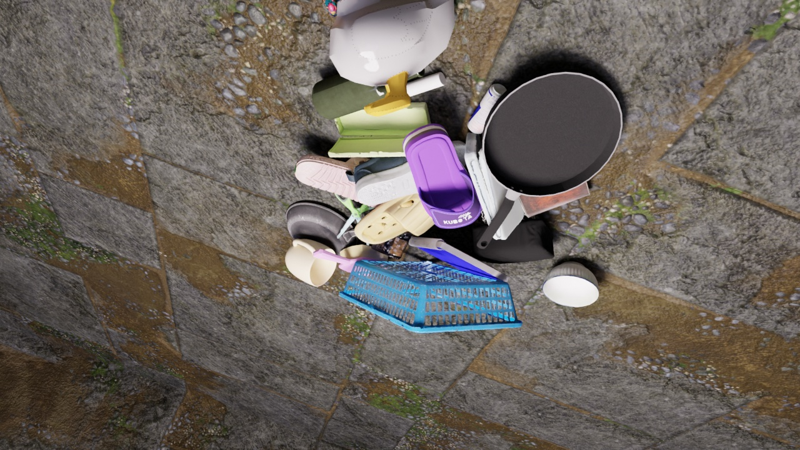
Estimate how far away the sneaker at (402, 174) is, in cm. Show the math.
Edge pixels: (355, 199), (463, 157)
Physical size parallel to the image plane ≈ 22.1 cm
Size in pixels = √((463 - 355)² + (199 - 157)²) = 116 px
Focal length ≈ 570 px
Distance = focal length · physical size / size in pixels = 570 · 22.1 / 116 = 108.6 cm
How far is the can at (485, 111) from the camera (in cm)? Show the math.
Edge pixels: (500, 84), (472, 132)
Physical size parallel to the image plane ≈ 9.6 cm
Size in pixels = √((500 - 472)² + (132 - 84)²) = 56 px
Distance = focal length · physical size / size in pixels = 570 · 9.6 / 56 = 97.7 cm
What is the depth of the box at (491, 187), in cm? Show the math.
Edge pixels: (470, 132), (486, 248)
Physical size parallel to the image plane ≈ 21.6 cm
Size in pixels = √((486 - 470)² + (248 - 132)²) = 117 px
Distance = focal length · physical size / size in pixels = 570 · 21.6 / 117 = 105.2 cm
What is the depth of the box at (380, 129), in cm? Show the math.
Edge pixels: (339, 134), (430, 121)
Physical size parallel to the image plane ≈ 16.8 cm
Size in pixels = √((430 - 339)² + (134 - 121)²) = 92 px
Distance = focal length · physical size / size in pixels = 570 · 16.8 / 92 = 104.1 cm
